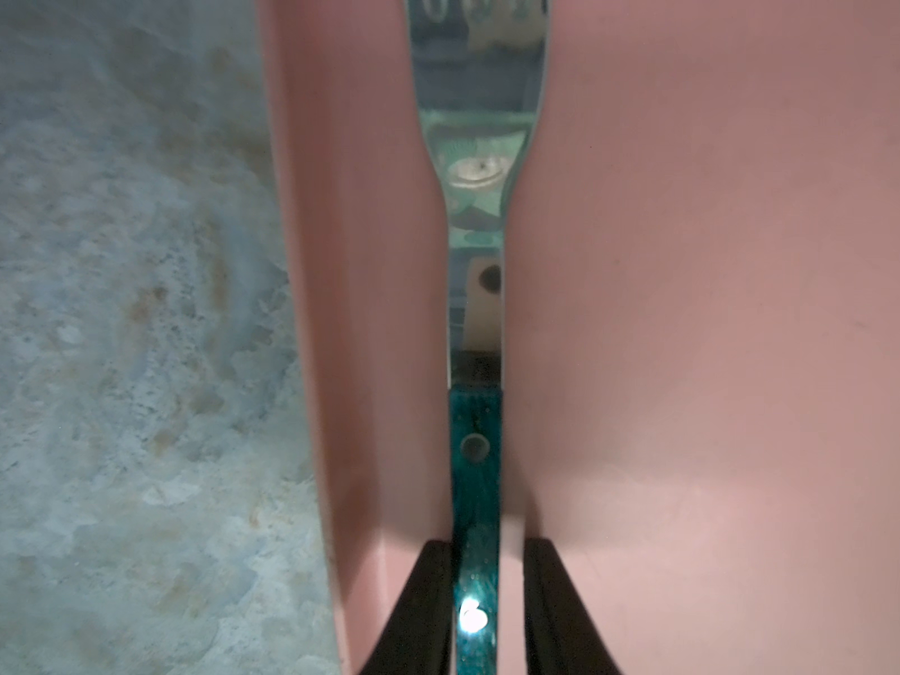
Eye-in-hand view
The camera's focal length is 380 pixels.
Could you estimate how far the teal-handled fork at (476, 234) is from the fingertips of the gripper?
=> 7.3 cm.
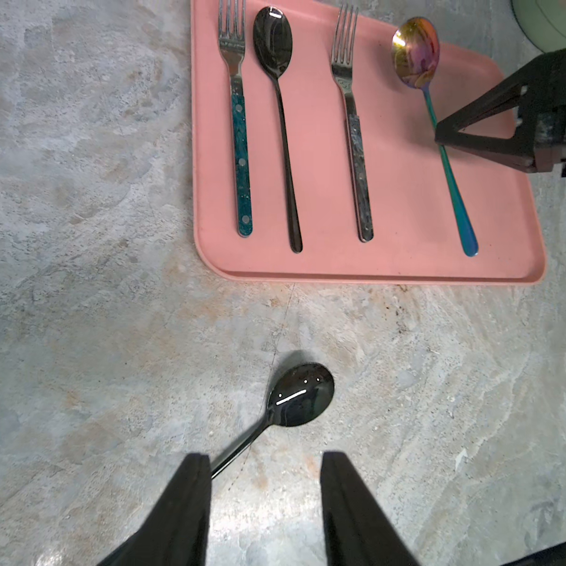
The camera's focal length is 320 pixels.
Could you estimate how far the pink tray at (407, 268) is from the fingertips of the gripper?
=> 25.3 cm.
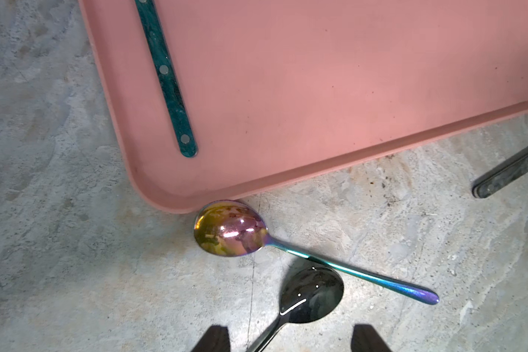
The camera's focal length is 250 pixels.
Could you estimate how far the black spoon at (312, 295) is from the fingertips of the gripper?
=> 8.9 cm.
